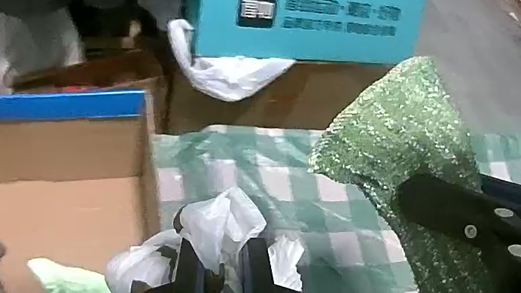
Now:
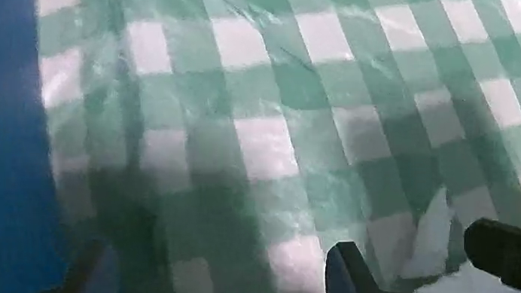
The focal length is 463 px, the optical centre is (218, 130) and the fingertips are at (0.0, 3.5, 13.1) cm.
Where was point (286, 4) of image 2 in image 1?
[324, 225]
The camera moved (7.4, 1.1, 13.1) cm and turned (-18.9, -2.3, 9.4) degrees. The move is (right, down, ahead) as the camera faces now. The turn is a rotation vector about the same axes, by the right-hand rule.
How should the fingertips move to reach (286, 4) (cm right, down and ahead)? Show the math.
In image 1: (324, 225)
Lens distortion: small
Corrected for the turn = (324, 225) rotated by (18.9, 2.3, -9.4) degrees = (345, 51)
Shift in x = 345 - 286 = 59 px
Pixels from centre = 345 - 218 = 127 px
Depth = (focal length · move right - pixels from centre · move ahead) / shift = (463 · 7.4 - 127 · 13.1) / 59 = (3426.2 - 1663.7) / 59 = 1762.5 / 59 = 29.9 cm
Right of the camera ≈ 4.5 cm
Down from the camera ≈ -8.4 cm
From the fingertips = (right, down, depth) - fingertips = (4.5, -8.4, 29.9) - (0.0, 3.5, 13.1) = (4.5, -11.9, 16.8) cm
Would closing now pinch that exact spot? no
